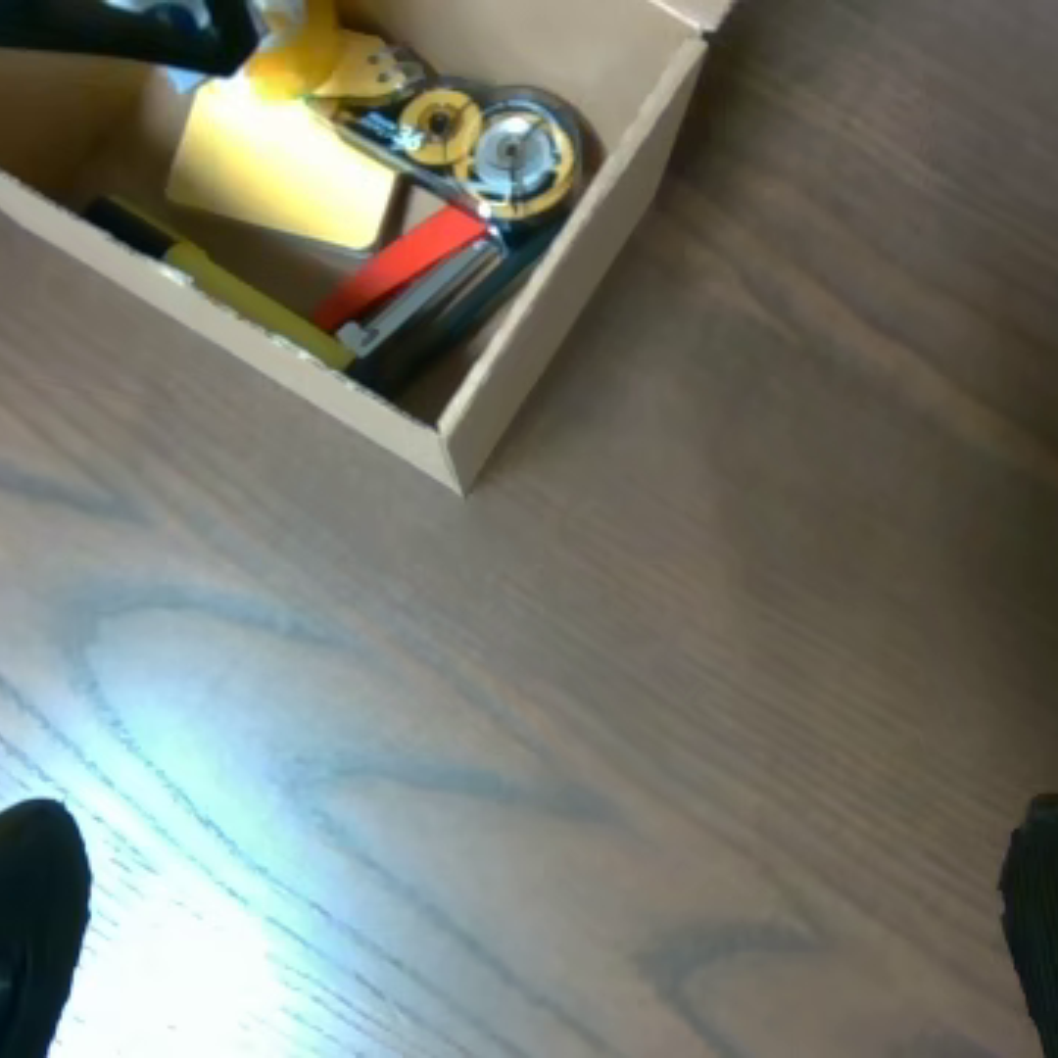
Operator: For a two-finger grasp, how wide is the yellow notepad near (x=265, y=166)? Reply in plain English.
Robot: roughly 5cm
Operator: how long is the yellow notepad near (x=265, y=166) actually, not in the image
Reply in plain English.
Robot: 8cm end to end.
Operator: Compute the depth of the yellow notepad near (x=265, y=166) in camera coordinates. Reply in plain English.
Robot: I'd say 34cm.
